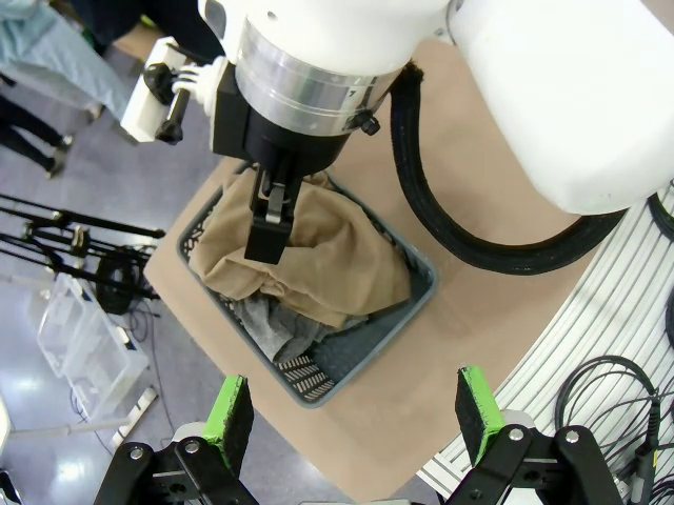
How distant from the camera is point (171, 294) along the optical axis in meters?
0.66

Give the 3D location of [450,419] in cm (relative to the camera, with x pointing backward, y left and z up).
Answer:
(-48.8, -15.8, -23.0)

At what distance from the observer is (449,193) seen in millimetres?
539

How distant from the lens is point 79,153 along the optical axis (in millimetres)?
2151

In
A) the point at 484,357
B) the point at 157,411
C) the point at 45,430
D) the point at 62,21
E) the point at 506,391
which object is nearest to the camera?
the point at 484,357

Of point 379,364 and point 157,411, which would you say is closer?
point 379,364

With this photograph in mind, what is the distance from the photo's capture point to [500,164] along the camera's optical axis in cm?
52.5

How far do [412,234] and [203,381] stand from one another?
139.3cm

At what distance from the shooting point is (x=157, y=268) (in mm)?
676

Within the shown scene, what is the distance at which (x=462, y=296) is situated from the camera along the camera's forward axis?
1.685 ft

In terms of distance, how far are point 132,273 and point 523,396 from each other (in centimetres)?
184.0

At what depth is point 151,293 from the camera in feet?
5.54

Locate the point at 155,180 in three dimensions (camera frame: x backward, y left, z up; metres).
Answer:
(-1.866, 0.975, 0.403)

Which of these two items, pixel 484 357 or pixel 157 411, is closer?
pixel 484 357

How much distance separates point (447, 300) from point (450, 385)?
0.396 ft

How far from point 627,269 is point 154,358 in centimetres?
188.6

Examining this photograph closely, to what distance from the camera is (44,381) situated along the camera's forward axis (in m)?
1.94

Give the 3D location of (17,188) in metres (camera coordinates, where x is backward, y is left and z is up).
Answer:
(-2.390, 2.711, 0.565)

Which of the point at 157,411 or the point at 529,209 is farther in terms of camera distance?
the point at 157,411

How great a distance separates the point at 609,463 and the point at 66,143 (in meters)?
3.21

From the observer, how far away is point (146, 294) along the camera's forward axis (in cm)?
166.5

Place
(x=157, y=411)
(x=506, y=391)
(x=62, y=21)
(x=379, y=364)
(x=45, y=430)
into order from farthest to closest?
1. (x=157, y=411)
2. (x=45, y=430)
3. (x=62, y=21)
4. (x=506, y=391)
5. (x=379, y=364)

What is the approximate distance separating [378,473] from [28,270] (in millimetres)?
2869
